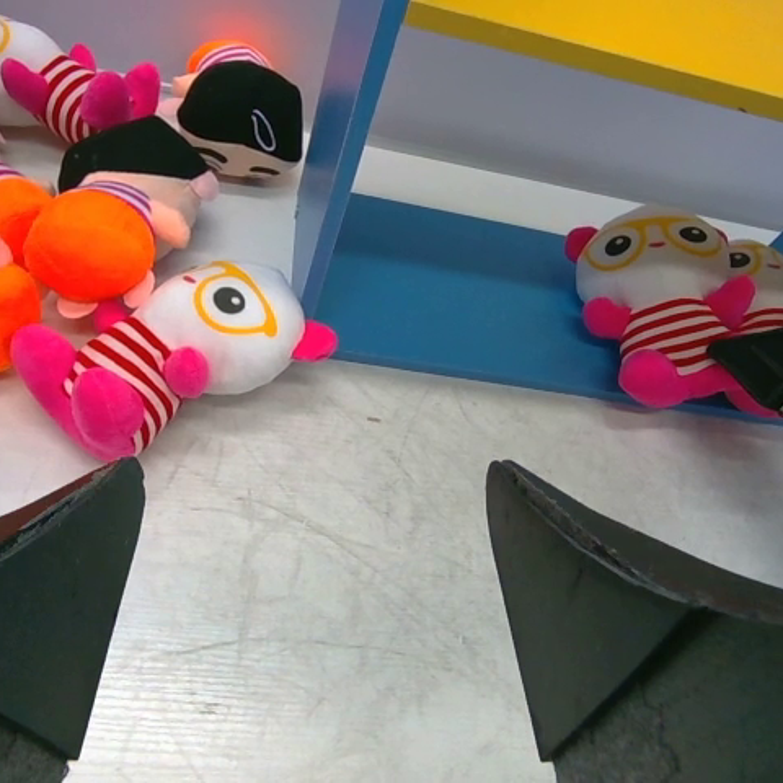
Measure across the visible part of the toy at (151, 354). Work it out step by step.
True size: about 17.6 cm
Edge pixels: (44, 409), (287, 286)
Size in pixels = sqrt((287 - 44)^2 + (409 - 286)^2) = 272 px
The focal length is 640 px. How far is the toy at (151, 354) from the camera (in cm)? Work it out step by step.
Depth = focal length * true size / size in pixels = 640 * 17.6 / 272 = 41.4 cm
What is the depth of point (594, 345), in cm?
58.1
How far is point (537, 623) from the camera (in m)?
0.114
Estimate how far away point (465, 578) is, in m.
0.438
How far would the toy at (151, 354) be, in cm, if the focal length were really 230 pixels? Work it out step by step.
Depth = focal length * true size / size in pixels = 230 * 17.6 / 272 = 14.9 cm
